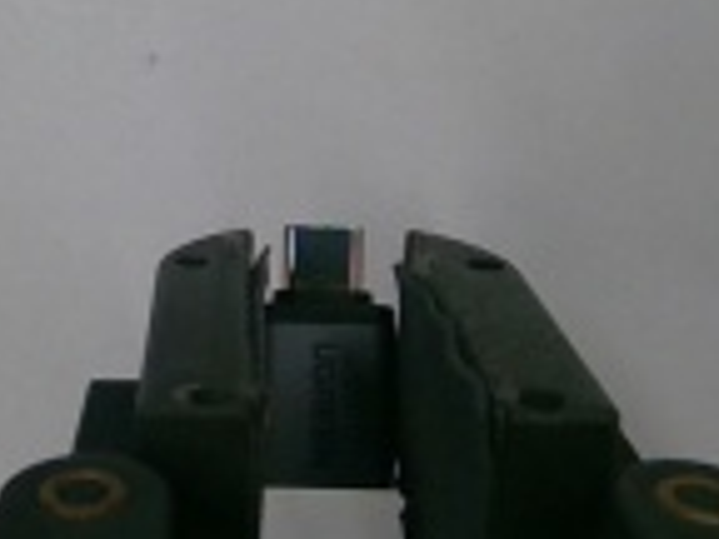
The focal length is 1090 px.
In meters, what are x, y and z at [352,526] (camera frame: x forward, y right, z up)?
(0.141, -0.001, -0.033)

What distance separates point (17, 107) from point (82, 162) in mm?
13

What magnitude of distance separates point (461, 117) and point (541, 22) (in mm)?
18

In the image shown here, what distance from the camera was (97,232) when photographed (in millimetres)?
146

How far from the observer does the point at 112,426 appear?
0.084m

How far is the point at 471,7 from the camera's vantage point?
0.508 ft

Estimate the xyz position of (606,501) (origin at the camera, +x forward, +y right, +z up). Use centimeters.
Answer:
(7.4, 1.6, -1.5)

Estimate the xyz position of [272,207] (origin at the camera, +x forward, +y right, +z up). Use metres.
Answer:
(0.148, -0.012, 0.009)

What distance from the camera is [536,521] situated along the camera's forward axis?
2.95 inches

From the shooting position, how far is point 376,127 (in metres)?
0.151

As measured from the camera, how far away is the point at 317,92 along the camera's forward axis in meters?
0.152

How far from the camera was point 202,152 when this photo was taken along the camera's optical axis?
149mm

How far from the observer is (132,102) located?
5.90 inches

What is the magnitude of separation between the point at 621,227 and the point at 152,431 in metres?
0.092

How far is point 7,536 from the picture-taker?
6.4 cm
